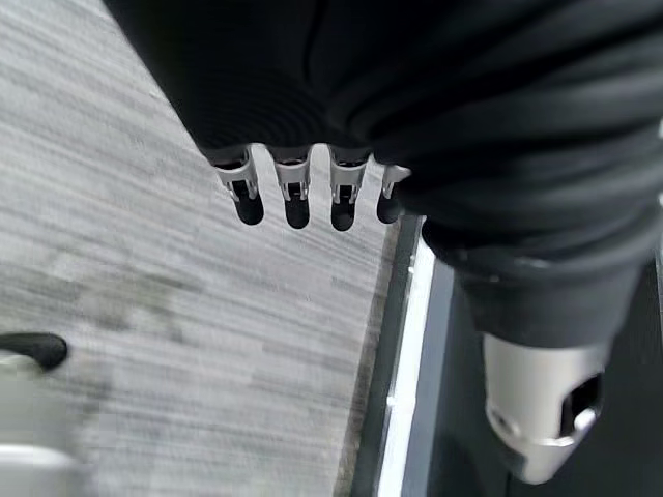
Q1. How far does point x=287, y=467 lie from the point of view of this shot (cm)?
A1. 65 centimetres

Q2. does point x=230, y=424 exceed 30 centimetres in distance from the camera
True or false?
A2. True

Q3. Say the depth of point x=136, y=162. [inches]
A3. 24 inches

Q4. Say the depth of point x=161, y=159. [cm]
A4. 62 centimetres

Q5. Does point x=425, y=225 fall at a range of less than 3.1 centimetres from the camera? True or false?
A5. False

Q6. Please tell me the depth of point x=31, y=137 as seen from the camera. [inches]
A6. 21 inches

